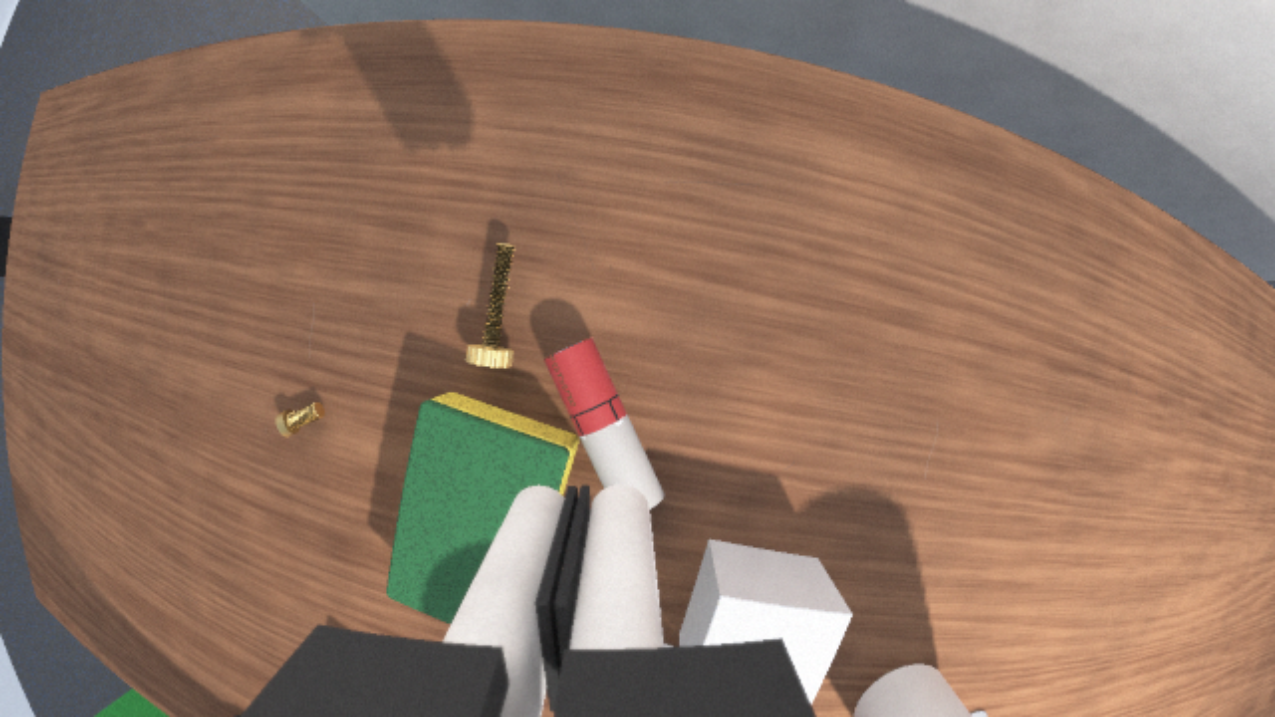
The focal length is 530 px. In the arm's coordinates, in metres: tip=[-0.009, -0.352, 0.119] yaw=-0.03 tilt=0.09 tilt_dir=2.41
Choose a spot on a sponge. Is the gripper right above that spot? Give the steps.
Sponge: at (465, 494)
Where the gripper would land: (621, 426)
Error right in the picture: about -0.060 m
Error up in the picture: about -0.025 m
Picture right, in the arm's axes = (cos(yaw), sin(yaw)) = (cos(-0.03), sin(-0.03)) = (1.000, -0.030)
Picture up, in the arm's axes = (-sin(yaw), cos(yaw)) = (0.030, 1.000)
Move = error right * picture right + error up * picture up = -0.060 * (1.000, -0.030) + (-0.025) * (0.030, 1.000) = (-0.061, -0.023) m
Goal = tip + move = (-0.009, -0.352) + (-0.061, -0.023) = (-0.070, -0.375) m
Distance to move = sqrt((-0.061)^2 + (-0.023)^2) = 0.065 m
Lined up (within 0.02 m)? 0.065 >= 0.02, so no
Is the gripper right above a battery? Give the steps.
Battery: at (602, 419)
Where the gripper would land: (621, 426)
Error right in the picture: about -0.006 m
Error up in the picture: about 0.003 m
Picture right, in the arm's axes = (cos(yaw), sin(yaw)) = (cos(-0.03), sin(-0.03)) = (1.000, -0.030)
Picture up, in the arm's axes = (-sin(yaw), cos(yaw)) = (0.030, 1.000)
Move = error right * picture right + error up * picture up = -0.006 * (1.000, -0.030) + 0.003 * (0.030, 1.000) = (-0.006, 0.003) m
Goal = tip + move = (-0.009, -0.352) + (-0.006, 0.003) = (-0.015, -0.349) m
Distance to move = sqrt((-0.006)^2 + 0.003^2) = 0.007 m
Lined up (within 0.02 m)? 0.007 < 0.02, so yes
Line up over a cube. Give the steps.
Cube: at (767, 606)
Where the gripper would land: (621, 426)
Error right in the picture: about 0.053 m
Error up in the picture: about -0.060 m
Picture right, in the arm's axes = (cos(yaw), sin(yaw)) = (cos(-0.03), sin(-0.03)) = (1.000, -0.030)
Picture up, in the arm's axes = (-sin(yaw), cos(yaw)) = (0.030, 1.000)
Move = error right * picture right + error up * picture up = 0.053 * (1.000, -0.030) + (-0.060) * (0.030, 1.000) = (0.051, -0.062) m
Goal = tip + move = (-0.009, -0.352) + (0.051, -0.062) = (0.042, -0.414) m
Distance to move = sqrt(0.051^2 + (-0.062)^2) = 0.080 m
Lined up already (within 0.02 m)? 0.080 >= 0.02, so no
